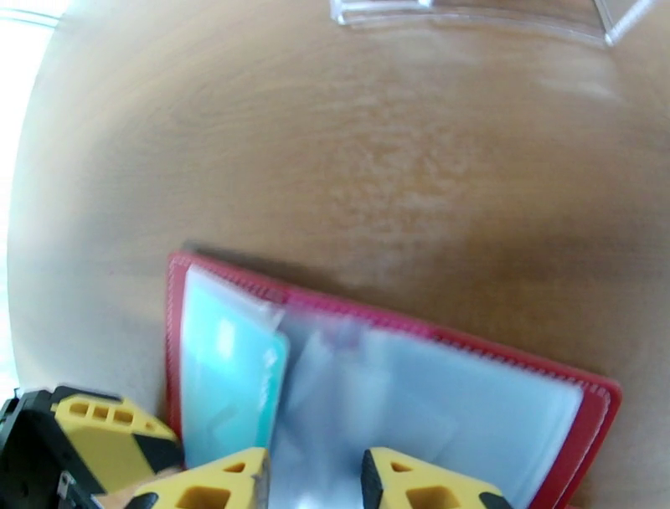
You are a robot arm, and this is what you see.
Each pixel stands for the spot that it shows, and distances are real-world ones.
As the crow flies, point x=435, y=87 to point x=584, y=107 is 5 cm.
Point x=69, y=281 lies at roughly 20 cm from the camera.
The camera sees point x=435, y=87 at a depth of 9 cm.
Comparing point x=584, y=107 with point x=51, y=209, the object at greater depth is point x=51, y=209.
